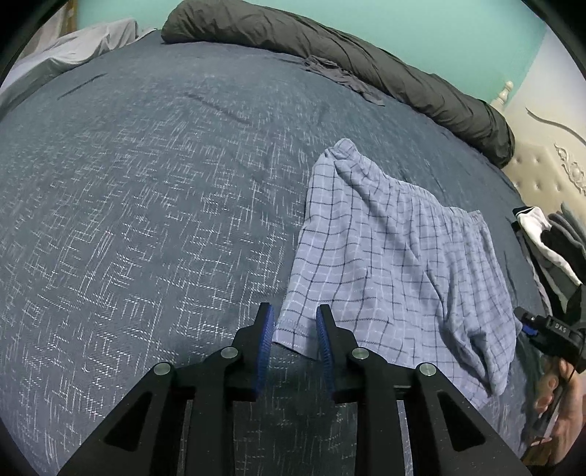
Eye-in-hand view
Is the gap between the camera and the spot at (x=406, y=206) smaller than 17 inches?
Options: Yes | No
Yes
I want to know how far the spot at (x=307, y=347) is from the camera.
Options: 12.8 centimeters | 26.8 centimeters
12.8 centimeters
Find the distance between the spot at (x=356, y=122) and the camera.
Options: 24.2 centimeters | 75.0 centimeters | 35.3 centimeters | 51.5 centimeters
35.3 centimeters
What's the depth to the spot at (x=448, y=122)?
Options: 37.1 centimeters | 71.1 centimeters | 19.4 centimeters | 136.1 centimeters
71.1 centimeters
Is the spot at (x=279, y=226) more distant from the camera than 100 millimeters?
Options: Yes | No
Yes
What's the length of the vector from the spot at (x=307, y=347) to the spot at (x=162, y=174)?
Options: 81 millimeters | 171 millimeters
171 millimeters
